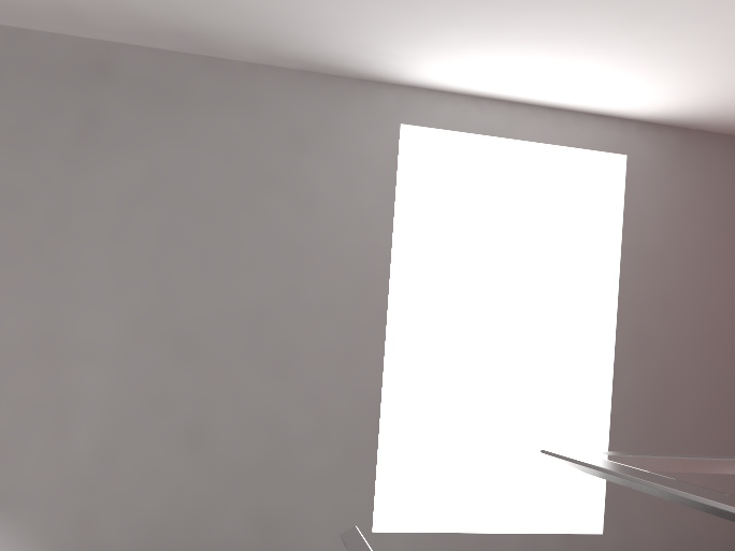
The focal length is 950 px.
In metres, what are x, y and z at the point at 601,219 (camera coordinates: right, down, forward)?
(1.36, -0.33, 5.48)

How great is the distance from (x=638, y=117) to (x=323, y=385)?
2260 mm

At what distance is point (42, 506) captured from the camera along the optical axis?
4.48 meters

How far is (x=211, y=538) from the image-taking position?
4.64m

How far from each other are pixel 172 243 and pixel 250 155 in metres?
0.58

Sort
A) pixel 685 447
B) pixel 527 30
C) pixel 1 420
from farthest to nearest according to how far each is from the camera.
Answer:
pixel 685 447 → pixel 1 420 → pixel 527 30

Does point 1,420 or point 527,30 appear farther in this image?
point 1,420

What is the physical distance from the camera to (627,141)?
5.25m

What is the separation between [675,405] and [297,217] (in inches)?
92.6

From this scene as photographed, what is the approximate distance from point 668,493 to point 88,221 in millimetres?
3385

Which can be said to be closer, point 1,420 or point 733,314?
point 1,420

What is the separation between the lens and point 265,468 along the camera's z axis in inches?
186

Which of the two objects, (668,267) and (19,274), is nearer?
(19,274)

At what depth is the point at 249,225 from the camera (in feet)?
15.6

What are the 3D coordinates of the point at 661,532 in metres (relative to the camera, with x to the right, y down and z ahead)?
(1.64, 1.44, 5.17)

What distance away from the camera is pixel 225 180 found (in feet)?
15.6

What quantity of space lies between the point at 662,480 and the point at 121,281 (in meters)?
3.20

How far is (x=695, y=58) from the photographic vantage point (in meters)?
4.14

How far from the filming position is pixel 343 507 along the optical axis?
4.79 metres

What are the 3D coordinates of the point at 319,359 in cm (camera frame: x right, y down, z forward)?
(-24, 42, 480)

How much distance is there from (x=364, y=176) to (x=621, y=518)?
2.33 meters

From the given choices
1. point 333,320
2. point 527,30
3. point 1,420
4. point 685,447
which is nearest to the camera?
point 527,30

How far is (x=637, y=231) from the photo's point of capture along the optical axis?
5232mm
